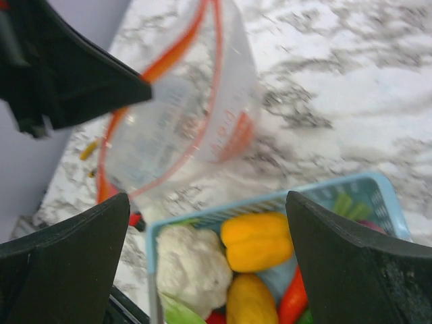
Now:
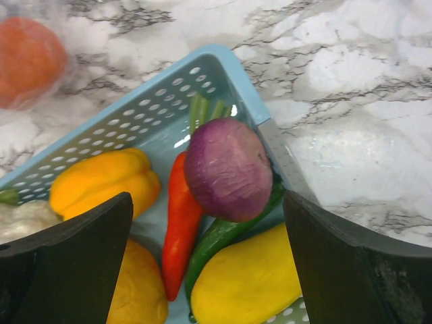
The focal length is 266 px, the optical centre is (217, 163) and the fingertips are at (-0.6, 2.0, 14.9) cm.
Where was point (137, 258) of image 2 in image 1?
[265, 296]
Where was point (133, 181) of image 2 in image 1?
[281, 241]
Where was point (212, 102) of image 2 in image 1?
[354, 201]
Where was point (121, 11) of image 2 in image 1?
[293, 112]
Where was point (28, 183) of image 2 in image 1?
[209, 217]
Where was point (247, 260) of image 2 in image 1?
out of view
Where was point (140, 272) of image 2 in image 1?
[266, 307]
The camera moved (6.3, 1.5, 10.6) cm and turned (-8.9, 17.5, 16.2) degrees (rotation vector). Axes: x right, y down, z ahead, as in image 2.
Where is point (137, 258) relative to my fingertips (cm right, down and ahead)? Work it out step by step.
In image 1: (265, 296)
Lens distortion: small
Corrected for the turn = (265, 296) rotated by (8.9, -17.5, -16.2) degrees = (210, 240)
Disparity in x = 210 - 137 = 73 px
Pixels from centre = 210 - 217 = -7 px
Depth = (focal length * move right - pixels from centre * move ahead) / disparity = (266 * 6.3 - (-7) * 10.6) / 73 = (1675.8 - (-74.2)) / 73 = 1750 / 73 = 24.0 cm
Right of the camera = (x - centre x) * depth / focal length = (137 - 217) * 24.0 / 266 = -7.2 cm
Down from the camera = (y - centre y) * depth / focal length = (258 - 163) * 24.0 / 266 = 8.6 cm
Offset = (right, down, depth) - fingertips = (-7.2, 8.6, 24.0) - (-0.6, 2.0, 14.9) = (-6.6, 6.6, 9.1) cm
Between the fingers? no
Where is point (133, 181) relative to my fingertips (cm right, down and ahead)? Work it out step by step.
In image 1: (281, 241)
Lens distortion: small
Corrected for the turn = (281, 241) rotated by (8.9, -17.5, -16.2) degrees = (211, 188)
Disparity in x = 211 - 133 = 78 px
Pixels from centre = 211 - 217 = -6 px
Depth = (focal length * move right - pixels from centre * move ahead) / disparity = (266 * 6.3 - (-6) * 10.6) / 78 = (1675.8 - (-63.6)) / 78 = 1739.4 / 78 = 22.3 cm
Right of the camera = (x - centre x) * depth / focal length = (133 - 217) * 22.3 / 266 = -7.0 cm
Down from the camera = (y - centre y) * depth / focal length = (181 - 163) * 22.3 / 266 = 1.5 cm
Offset = (right, down, depth) - fingertips = (-7.0, 1.5, 22.3) - (-0.6, 2.0, 14.9) = (-6.4, -0.5, 7.4) cm
Between the fingers? no
